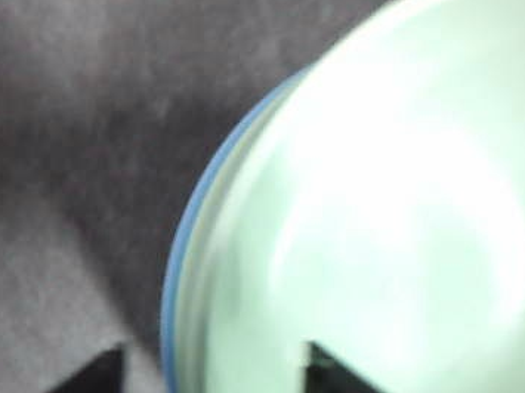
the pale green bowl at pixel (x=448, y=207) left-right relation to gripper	Right
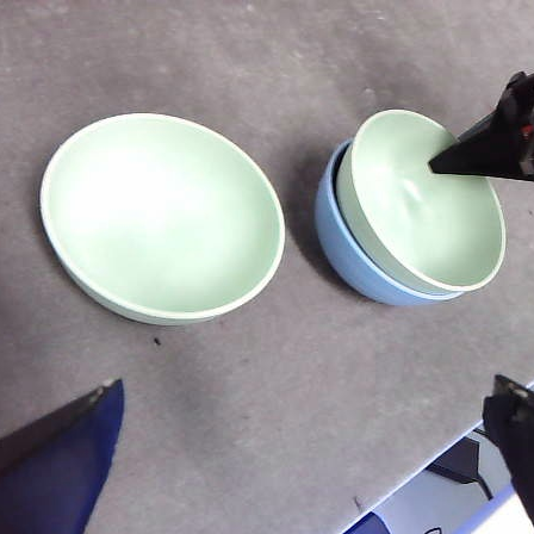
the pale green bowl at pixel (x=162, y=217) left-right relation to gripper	Left
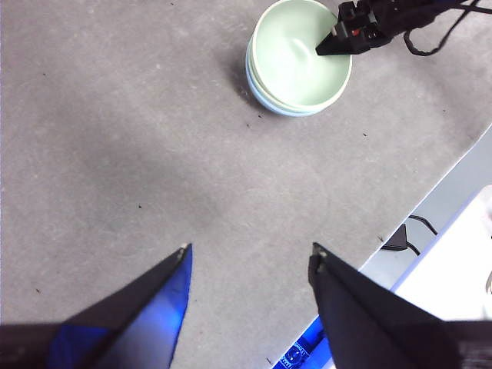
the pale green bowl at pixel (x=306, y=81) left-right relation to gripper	Right
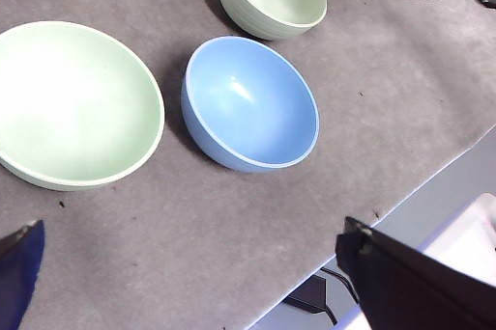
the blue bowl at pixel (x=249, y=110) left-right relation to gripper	Right
